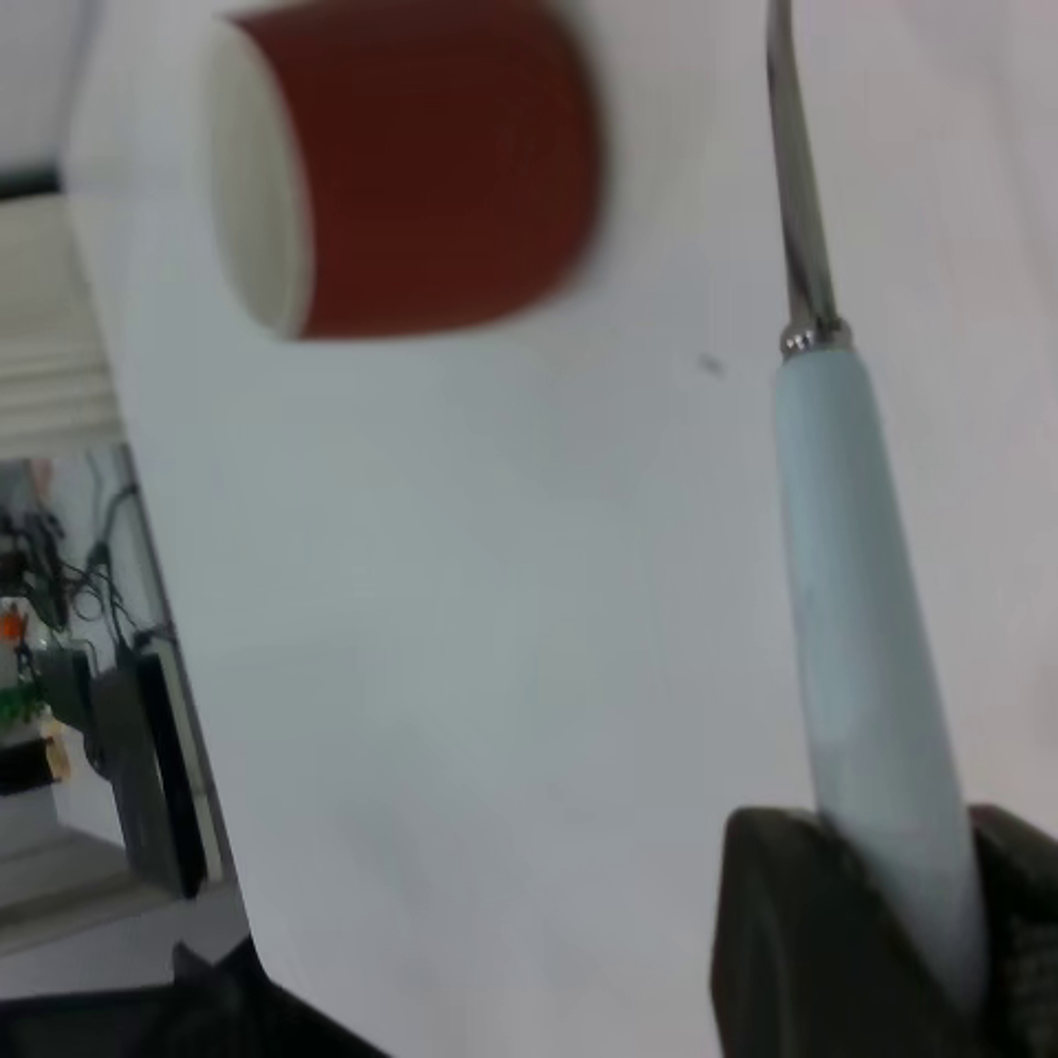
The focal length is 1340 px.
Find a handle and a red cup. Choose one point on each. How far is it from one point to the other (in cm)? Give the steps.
Handle: pixel (878, 743), depth ≈ 11.3 cm
Red cup: pixel (408, 144), depth ≈ 32.4 cm
Difference across the image ≈ 11.6 cm
Depth difference = 32.4 - 11.3 = 21.1 cm
Straight-line distance = √(difference across the image² + depth difference²) = √(11.6² + 21.1²) = 24.1 cm
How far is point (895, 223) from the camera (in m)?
0.268
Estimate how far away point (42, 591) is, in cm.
211.5
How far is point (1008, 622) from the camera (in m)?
0.267
